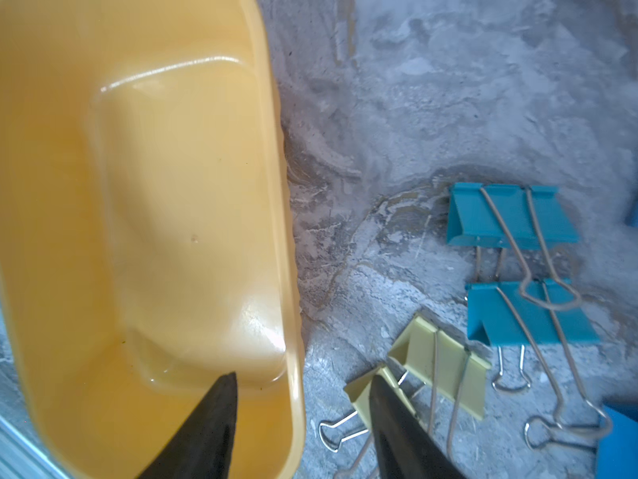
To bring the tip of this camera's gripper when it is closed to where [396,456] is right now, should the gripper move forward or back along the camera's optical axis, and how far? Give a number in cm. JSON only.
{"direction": "back", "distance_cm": 2.7}

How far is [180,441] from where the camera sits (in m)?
0.068

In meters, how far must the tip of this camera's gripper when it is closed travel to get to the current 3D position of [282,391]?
0.097

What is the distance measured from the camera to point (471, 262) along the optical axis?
0.167 meters

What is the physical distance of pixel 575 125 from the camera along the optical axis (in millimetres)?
149

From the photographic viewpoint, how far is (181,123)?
169 mm

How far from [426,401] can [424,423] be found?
0.015 m

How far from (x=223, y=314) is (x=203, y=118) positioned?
12.4 cm

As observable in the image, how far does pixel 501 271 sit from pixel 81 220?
26.2 centimetres

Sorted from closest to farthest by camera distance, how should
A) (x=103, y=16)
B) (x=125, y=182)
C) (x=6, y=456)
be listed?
1. (x=103, y=16)
2. (x=125, y=182)
3. (x=6, y=456)

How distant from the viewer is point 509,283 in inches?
6.25

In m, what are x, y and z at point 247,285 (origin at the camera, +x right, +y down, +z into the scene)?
(-0.051, 0.030, 0.183)

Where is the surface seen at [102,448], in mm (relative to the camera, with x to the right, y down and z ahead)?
(-121, 109, 143)

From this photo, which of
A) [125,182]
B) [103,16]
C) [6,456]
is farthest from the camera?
[6,456]

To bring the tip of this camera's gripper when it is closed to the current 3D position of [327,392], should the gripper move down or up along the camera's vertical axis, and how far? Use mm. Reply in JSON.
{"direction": "down", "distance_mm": 51}

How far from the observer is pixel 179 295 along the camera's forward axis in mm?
189

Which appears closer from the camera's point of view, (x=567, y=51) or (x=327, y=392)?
(x=567, y=51)

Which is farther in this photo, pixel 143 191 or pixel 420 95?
pixel 143 191

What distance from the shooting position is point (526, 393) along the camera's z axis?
17.4 centimetres

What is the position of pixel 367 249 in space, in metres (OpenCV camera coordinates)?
(0.030, 0.006, 0.172)

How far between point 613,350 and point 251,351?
0.719 feet

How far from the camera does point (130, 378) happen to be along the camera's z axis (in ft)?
0.601

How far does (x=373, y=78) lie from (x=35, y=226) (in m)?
0.204

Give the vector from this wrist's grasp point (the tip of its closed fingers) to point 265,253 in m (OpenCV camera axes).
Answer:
(-0.031, -0.041, 0.082)

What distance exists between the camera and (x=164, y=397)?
187 mm

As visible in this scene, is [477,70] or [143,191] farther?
[143,191]

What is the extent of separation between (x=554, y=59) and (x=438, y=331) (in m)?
0.149
